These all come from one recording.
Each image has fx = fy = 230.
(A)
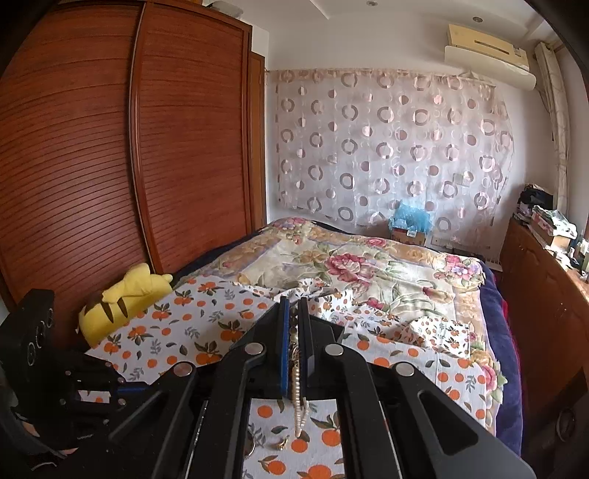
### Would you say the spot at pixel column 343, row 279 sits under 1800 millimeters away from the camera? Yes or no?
Yes.

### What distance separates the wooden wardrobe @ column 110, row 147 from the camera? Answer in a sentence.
It's 594 millimeters away.

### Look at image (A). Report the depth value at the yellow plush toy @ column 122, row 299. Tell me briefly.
570 millimeters or so.

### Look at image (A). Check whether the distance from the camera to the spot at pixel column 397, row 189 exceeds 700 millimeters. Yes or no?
Yes.

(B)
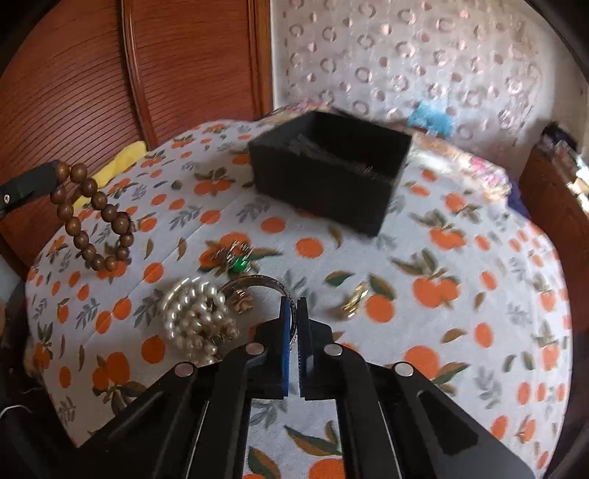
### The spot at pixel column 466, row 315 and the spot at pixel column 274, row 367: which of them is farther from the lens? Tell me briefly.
The spot at pixel column 466, row 315, I'd say.

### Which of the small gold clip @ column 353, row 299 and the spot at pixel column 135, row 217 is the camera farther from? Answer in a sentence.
The spot at pixel column 135, row 217 is deeper.

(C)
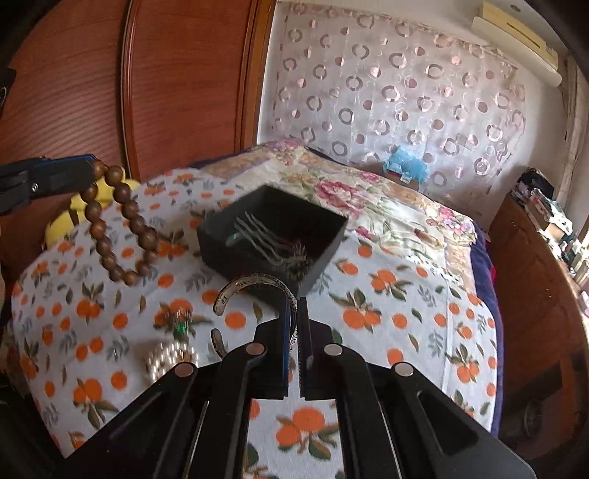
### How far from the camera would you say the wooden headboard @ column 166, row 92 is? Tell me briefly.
667 millimeters from the camera.

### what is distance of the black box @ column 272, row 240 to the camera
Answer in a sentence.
It's roughly 289 millimeters from the lens.

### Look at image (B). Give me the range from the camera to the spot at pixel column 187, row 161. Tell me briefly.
Looks like 282 millimeters.

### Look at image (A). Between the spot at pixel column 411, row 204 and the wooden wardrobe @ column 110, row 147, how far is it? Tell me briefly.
roughly 2141 millimeters

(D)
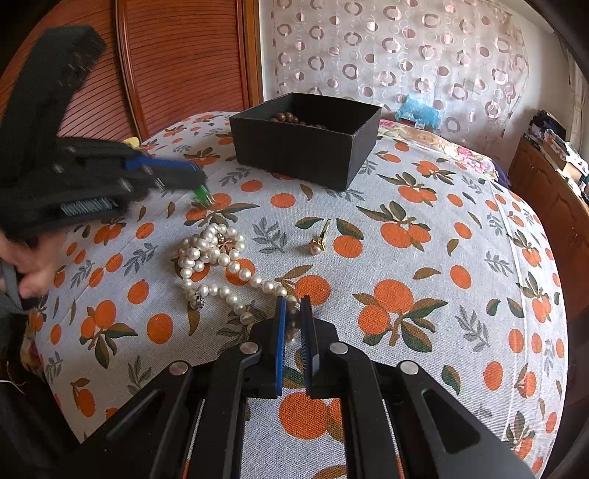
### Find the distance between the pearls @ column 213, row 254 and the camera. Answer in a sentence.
I'd say 142 millimeters.

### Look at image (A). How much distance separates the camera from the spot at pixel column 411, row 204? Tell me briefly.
Roughly 1809 millimeters from the viewpoint.

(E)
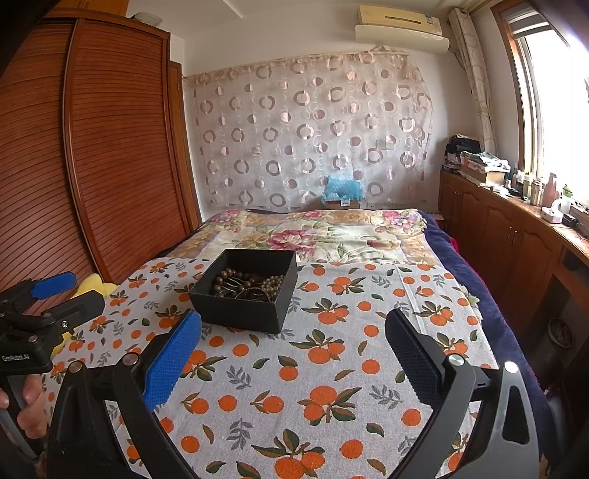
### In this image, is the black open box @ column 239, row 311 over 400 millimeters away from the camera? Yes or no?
No.

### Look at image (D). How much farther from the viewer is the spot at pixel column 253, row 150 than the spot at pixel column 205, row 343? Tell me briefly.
Approximately 97 millimeters.

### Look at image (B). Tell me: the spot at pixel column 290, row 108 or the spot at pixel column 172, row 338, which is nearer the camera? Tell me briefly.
Should be the spot at pixel column 172, row 338.

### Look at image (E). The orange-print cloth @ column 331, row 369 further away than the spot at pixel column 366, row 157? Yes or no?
No.

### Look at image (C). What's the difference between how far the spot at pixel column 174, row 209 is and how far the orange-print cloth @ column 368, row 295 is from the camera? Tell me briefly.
Approximately 74 millimeters.

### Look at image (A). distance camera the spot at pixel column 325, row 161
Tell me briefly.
2009 millimeters.

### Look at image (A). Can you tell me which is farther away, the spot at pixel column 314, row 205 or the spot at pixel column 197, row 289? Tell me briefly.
Farther: the spot at pixel column 314, row 205

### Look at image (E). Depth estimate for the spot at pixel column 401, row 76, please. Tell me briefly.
Estimated at 1420 millimeters.

